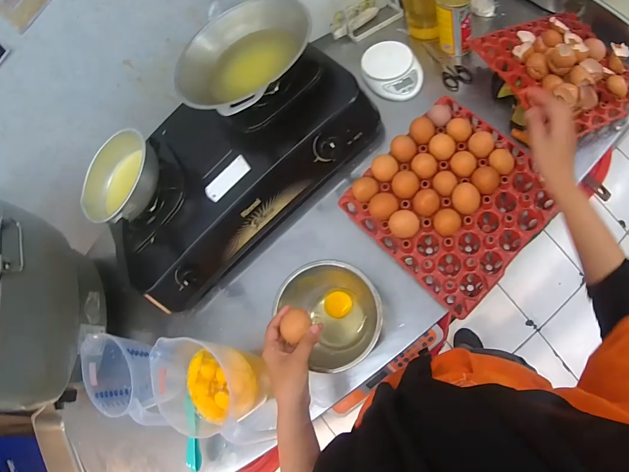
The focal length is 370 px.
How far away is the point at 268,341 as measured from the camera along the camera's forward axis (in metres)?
0.492

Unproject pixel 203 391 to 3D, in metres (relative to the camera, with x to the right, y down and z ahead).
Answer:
(-0.192, 0.256, 0.550)

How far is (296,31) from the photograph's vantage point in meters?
0.573

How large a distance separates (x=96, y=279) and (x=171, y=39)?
2.105 feet

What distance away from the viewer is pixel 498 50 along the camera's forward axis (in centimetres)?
57.0

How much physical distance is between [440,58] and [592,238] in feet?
1.684

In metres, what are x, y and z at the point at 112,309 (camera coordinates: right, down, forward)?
(-0.522, 0.184, 0.814)

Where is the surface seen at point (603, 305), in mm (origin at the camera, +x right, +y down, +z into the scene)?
(353, 90, 340)

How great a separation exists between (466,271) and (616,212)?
1.205 meters

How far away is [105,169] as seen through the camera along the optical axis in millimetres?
664

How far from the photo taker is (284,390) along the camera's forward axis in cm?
44.5

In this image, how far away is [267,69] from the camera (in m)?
0.680

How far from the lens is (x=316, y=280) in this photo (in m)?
0.595

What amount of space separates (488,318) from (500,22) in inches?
42.33

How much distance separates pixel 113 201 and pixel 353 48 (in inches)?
25.11

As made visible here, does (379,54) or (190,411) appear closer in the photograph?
(190,411)

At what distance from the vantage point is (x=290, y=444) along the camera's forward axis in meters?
0.427

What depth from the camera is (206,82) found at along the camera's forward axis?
24.68 inches

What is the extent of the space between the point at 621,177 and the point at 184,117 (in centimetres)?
166.8
